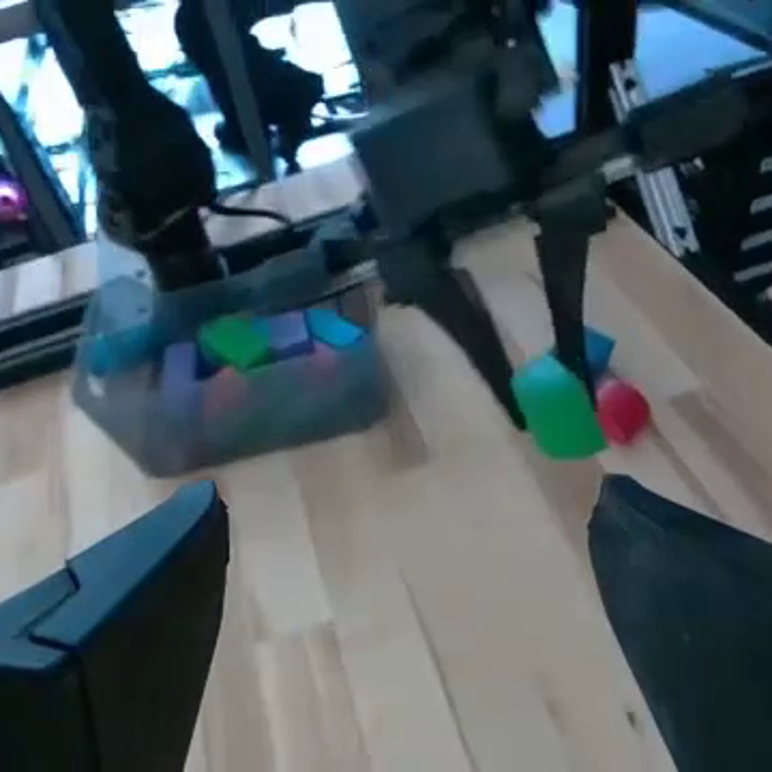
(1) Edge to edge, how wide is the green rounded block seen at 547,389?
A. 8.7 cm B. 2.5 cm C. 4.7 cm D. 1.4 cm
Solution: B. 2.5 cm
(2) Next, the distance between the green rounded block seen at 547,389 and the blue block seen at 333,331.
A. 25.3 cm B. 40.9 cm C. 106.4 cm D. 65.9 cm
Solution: A. 25.3 cm
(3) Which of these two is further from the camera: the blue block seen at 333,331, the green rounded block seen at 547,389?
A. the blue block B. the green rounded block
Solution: A. the blue block
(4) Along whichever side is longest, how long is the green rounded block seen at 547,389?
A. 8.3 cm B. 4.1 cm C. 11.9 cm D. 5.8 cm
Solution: B. 4.1 cm
